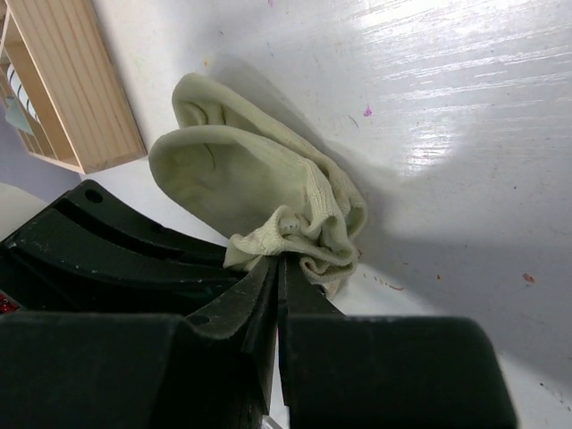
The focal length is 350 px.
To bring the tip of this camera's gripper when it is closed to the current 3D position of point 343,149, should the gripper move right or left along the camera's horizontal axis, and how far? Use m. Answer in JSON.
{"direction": "right", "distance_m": 0.024}

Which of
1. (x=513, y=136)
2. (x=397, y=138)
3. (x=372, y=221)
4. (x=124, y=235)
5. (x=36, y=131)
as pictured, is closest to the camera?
(x=513, y=136)

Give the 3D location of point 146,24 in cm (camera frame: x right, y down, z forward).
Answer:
(-8.5, -10.9, 20.1)

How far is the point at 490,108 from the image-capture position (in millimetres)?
86

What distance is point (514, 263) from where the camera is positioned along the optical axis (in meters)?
0.097

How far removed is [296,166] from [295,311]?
65 millimetres

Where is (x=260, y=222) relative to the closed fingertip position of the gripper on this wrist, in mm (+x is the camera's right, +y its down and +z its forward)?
(-10, -14, 20)

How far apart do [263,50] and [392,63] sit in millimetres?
59

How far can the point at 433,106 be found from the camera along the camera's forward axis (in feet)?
0.317

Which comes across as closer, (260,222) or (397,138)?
(397,138)

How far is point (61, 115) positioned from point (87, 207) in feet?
0.447

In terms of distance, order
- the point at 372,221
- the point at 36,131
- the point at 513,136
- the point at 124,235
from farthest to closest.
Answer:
the point at 36,131, the point at 124,235, the point at 372,221, the point at 513,136

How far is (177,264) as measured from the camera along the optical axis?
15.2cm

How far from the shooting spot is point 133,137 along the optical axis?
11.01 inches

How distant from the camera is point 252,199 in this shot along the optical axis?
166mm

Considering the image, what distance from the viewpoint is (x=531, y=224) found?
90 mm

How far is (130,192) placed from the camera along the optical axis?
389 mm

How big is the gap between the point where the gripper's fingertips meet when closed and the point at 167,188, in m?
0.069

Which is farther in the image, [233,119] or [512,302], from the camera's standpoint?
[233,119]

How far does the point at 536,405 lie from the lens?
0.363 feet

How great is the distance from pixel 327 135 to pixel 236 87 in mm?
57

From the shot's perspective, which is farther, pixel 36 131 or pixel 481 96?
pixel 36 131

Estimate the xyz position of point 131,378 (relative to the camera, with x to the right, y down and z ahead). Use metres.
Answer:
(-0.014, 0.015, 0.031)

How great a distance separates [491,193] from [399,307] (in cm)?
6.3

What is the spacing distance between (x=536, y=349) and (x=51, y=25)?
316 millimetres

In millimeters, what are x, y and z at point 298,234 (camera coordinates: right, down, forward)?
(2, 8, 132)

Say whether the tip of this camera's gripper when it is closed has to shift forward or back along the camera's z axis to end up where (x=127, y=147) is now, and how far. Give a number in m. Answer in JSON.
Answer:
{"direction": "forward", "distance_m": 0.128}
